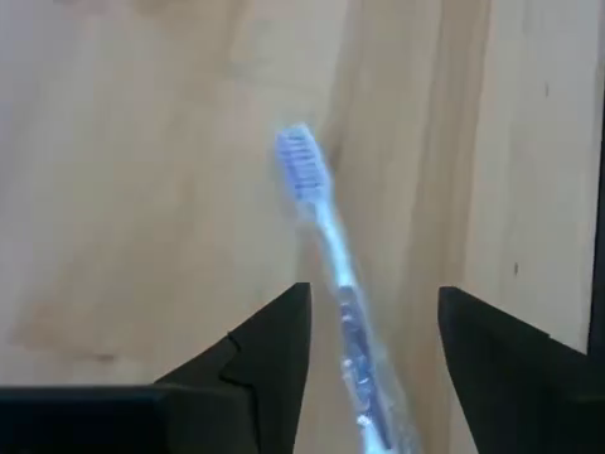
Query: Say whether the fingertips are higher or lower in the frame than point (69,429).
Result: higher
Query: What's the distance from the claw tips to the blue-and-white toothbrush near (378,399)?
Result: 2.6 inches
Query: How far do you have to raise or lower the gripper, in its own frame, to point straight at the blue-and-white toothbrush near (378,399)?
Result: 2.3 inches down
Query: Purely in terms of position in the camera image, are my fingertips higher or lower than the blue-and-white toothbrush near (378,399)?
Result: higher
